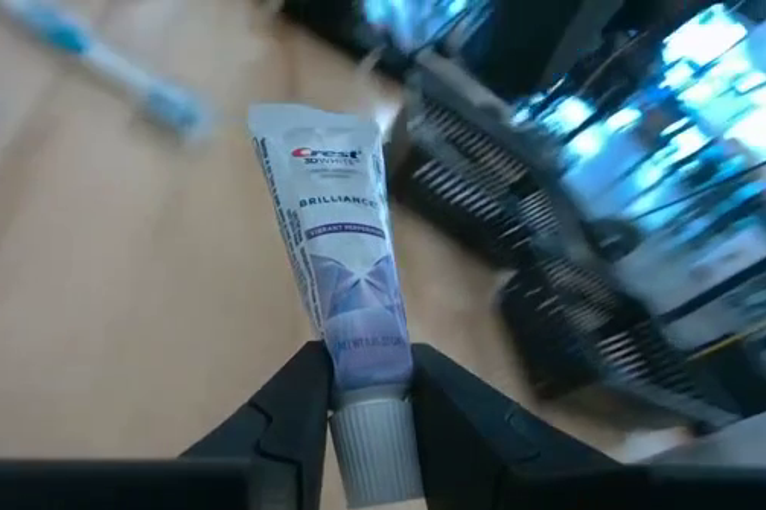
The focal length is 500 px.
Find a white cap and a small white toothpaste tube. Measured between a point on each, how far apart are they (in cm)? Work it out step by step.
White cap: pixel (372, 425), depth ≈ 9.1 cm
Small white toothpaste tube: pixel (319, 146), depth ≈ 12.1 cm
Offset across the image ≈ 6.0 cm
Depth offset = 12.1 - 9.1 = 3.0 cm
Total distance = sqrt(offset across the image^2 + depth offset^2) = sqrt(6.0^2 + 3.0^2) = 6.7 cm
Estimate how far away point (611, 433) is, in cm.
34.3
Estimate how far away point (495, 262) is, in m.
0.380
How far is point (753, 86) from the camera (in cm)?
294.2
